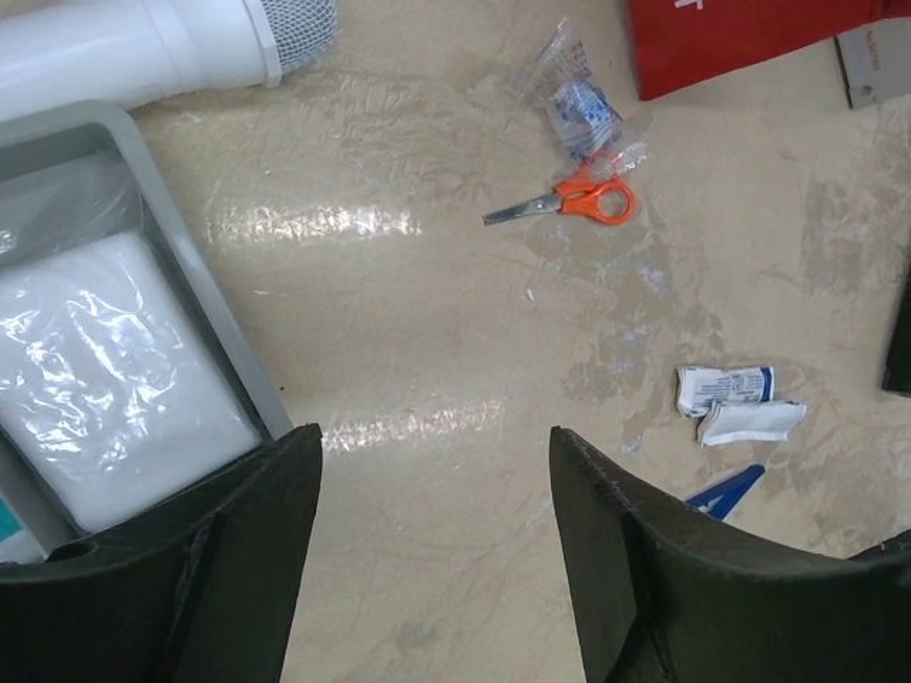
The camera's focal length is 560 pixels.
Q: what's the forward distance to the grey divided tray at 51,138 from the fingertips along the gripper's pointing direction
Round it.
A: 9 cm
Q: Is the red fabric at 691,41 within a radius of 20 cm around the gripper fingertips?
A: nope
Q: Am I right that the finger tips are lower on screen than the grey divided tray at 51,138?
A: yep
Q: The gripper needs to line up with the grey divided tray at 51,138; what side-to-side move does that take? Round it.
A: left 12 cm
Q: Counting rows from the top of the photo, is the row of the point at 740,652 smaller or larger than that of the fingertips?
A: larger
